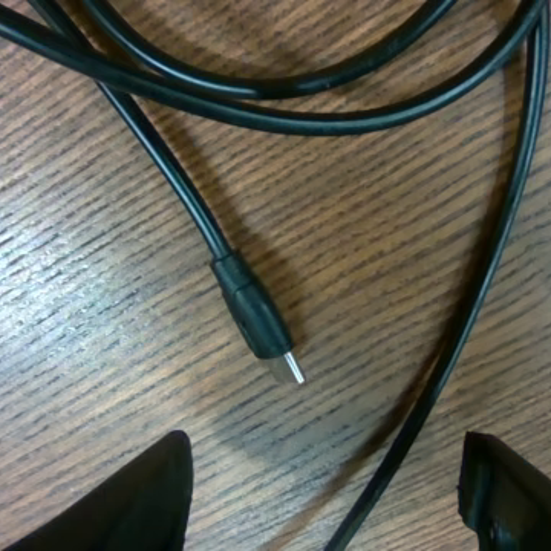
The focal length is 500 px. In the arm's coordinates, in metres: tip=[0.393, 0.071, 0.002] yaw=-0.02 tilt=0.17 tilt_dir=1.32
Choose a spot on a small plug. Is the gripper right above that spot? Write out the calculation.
Small plug: pixel (264, 328)
Spot straight below the gripper: (332, 421)
Offset right in the image ≈ -0.013 m
Offset up in the image ≈ 0.024 m
Image right, in the arm's axes = (cos(yaw), sin(yaw)) = (cos(-0.02), sin(-0.02)) = (1.000, -0.020)
Image up, in the arm's axes = (-sin(yaw), cos(yaw)) = (0.020, 1.000)
Move = offset right × image right + offset up × image up = -0.013 × (1.000, -0.020) + 0.024 × (0.020, 1.000) = (-0.013, 0.024) m
Target = tip + move = (0.393, 0.071) + (-0.013, 0.024) = (0.380, 0.095) m
Length of the move = √((-0.013)² + 0.024²) = 0.027 m
Lined up (within 0.02 m)? 0.027 ≥ 0.02, so no
